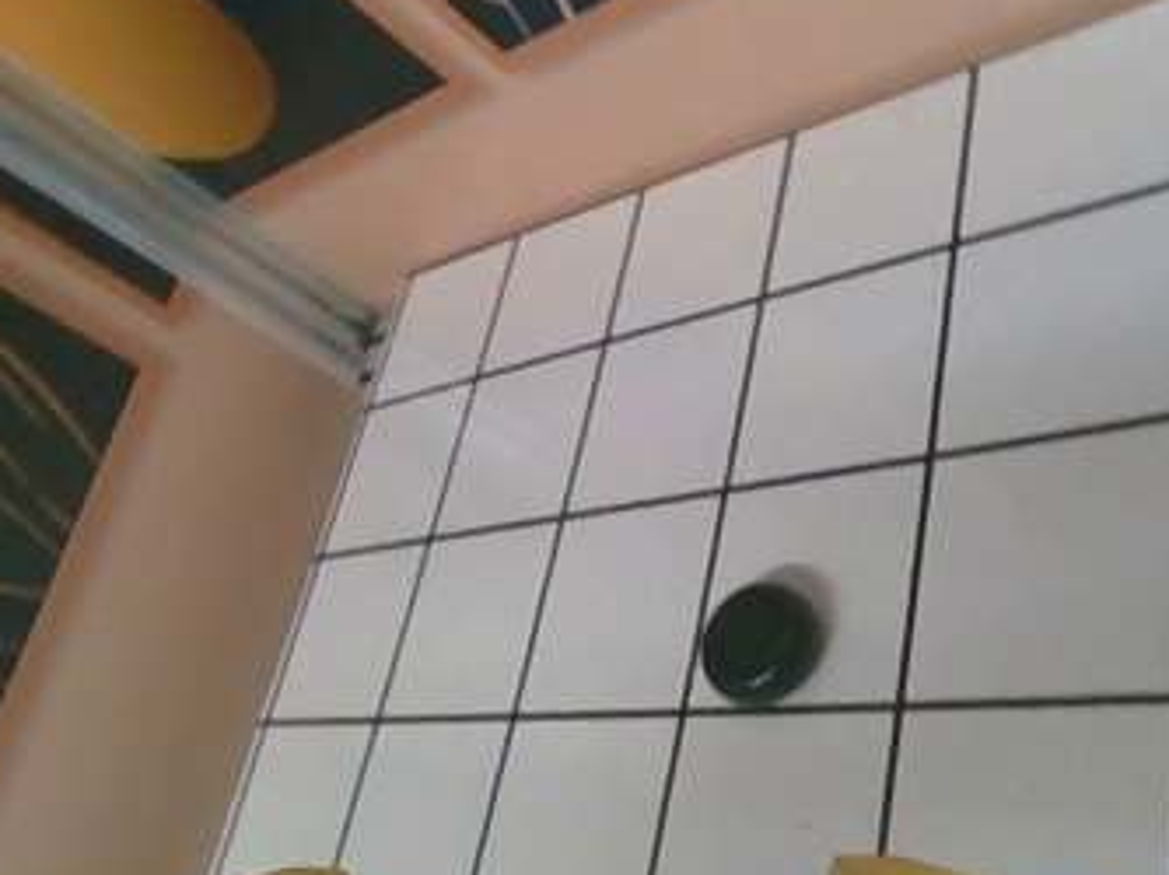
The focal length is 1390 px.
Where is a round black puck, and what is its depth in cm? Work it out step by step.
Location: (768, 638)
Edge pixels: (719, 686), (808, 597)
Size in the image = √((808 - 719)² + (686 - 597)²) = 126 px
Real size ≈ 4.8 cm
Depth = focal length × real size / size in the image = 1390 × 4.8 / 126 = 53.0 cm
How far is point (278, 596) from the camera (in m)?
0.824
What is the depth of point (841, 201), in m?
0.640
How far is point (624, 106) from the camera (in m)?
0.708
